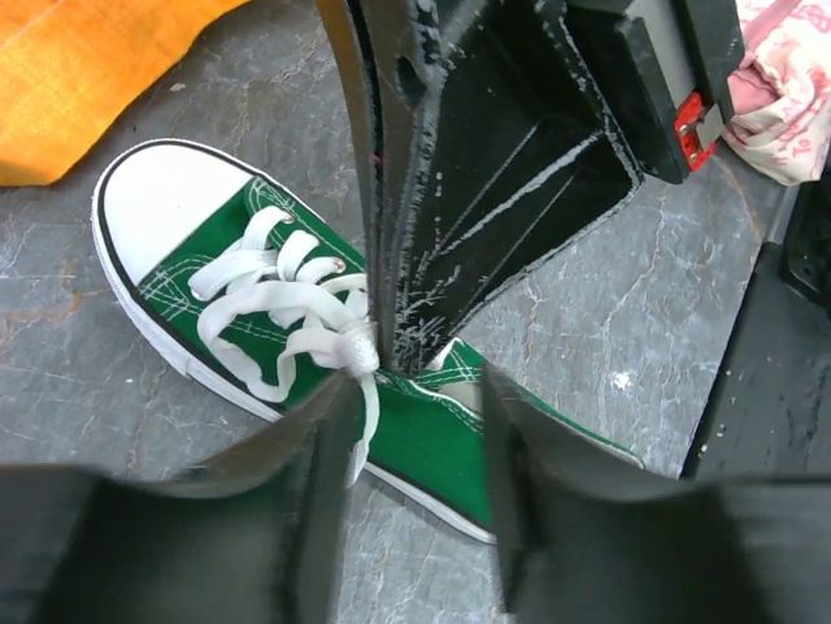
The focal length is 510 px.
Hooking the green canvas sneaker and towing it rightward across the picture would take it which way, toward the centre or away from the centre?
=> toward the centre
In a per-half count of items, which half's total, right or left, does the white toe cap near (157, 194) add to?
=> left
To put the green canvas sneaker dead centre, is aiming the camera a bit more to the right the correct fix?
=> no
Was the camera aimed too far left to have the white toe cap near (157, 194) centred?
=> no
